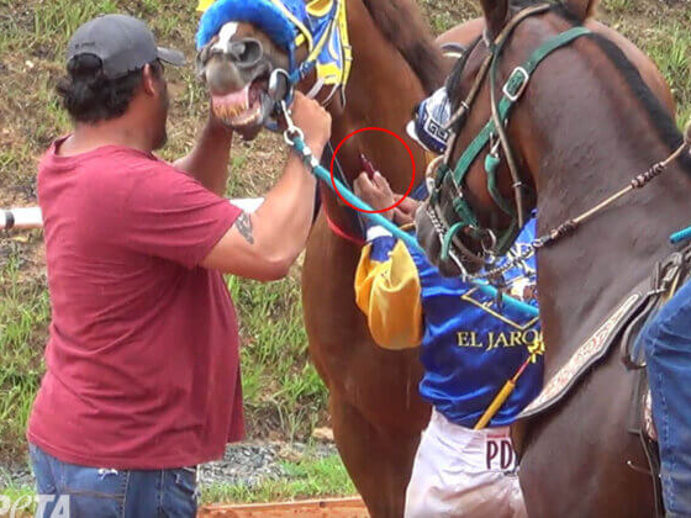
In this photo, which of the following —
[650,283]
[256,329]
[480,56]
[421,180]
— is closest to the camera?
[650,283]

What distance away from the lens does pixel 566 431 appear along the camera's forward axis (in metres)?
6.35

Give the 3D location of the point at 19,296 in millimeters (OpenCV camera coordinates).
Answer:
(-1933, 223, 16369)

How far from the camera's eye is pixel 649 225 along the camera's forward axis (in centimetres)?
636

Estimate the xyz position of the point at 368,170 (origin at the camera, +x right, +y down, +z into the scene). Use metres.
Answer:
(0.08, -0.30, 9.26)

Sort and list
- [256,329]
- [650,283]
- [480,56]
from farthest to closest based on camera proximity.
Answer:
[256,329]
[480,56]
[650,283]

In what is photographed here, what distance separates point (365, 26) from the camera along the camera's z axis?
368 inches

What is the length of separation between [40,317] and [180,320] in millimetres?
8533

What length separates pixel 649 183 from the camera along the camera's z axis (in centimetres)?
639

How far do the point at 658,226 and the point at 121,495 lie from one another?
5.99ft

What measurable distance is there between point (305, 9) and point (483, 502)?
1.66 m

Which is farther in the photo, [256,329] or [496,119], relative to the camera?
[256,329]

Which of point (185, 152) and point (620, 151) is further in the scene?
point (185, 152)

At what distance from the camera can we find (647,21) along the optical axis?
72.0 ft

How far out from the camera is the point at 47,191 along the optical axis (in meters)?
7.62

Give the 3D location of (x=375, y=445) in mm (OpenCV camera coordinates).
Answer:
(110, 680, 10063)

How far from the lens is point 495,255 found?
762 centimetres

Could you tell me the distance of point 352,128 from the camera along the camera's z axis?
368 inches

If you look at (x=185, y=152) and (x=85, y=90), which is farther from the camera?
(x=185, y=152)

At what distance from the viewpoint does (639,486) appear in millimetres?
5900

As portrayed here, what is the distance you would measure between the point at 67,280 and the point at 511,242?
3.97ft

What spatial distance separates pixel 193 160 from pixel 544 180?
2.05m

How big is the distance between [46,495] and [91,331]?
0.49 meters
